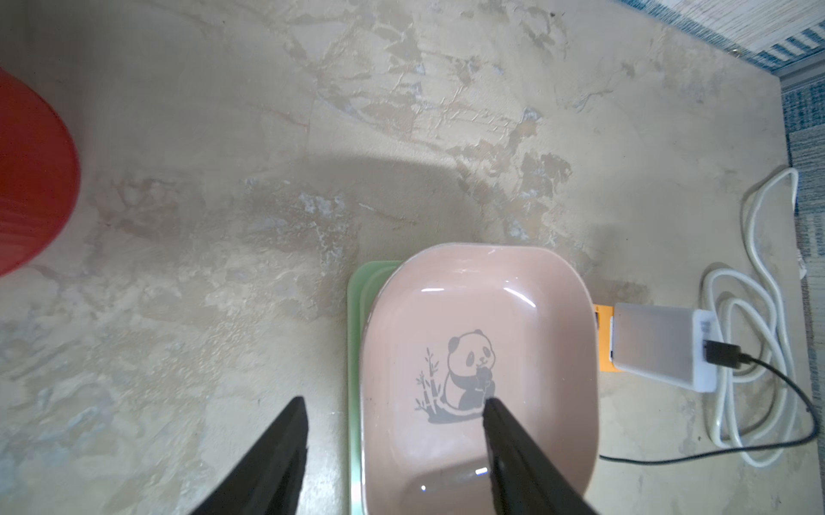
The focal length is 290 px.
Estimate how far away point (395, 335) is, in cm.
17.9
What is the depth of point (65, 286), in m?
0.142
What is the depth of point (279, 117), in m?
0.183
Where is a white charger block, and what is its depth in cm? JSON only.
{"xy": [660, 335], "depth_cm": 21.4}
